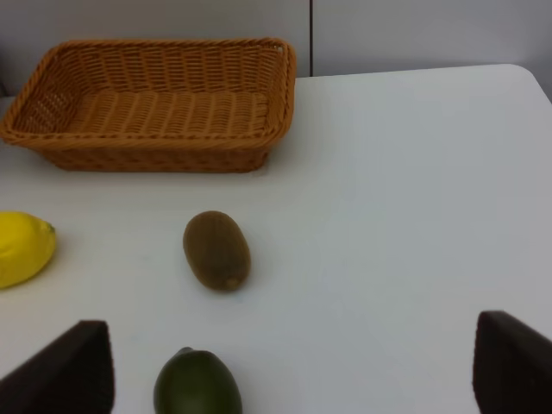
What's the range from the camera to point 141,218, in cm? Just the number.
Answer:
50.7
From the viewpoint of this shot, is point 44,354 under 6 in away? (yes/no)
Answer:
yes
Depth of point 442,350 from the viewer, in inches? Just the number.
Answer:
16.0
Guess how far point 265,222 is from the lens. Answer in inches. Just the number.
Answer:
19.6
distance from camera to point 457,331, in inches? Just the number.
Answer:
16.4
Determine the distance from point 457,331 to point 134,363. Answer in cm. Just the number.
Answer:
25.2
